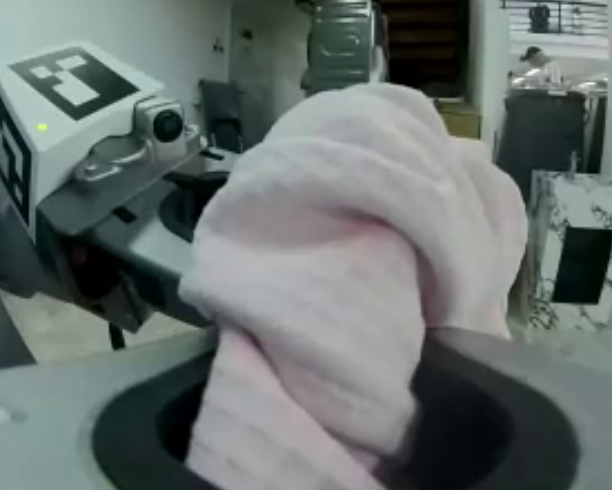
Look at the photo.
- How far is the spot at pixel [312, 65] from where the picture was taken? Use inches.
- 90.8 inches from the camera.
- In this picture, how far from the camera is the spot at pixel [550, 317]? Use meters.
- Depth: 1.582 meters.
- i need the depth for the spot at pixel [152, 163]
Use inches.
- It's 6.5 inches away.
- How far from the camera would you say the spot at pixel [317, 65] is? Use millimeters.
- It's roughly 2293 millimeters from the lens.
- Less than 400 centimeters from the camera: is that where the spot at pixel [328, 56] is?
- Yes
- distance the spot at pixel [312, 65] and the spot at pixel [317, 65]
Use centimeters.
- Somewhere around 3.7 centimeters.
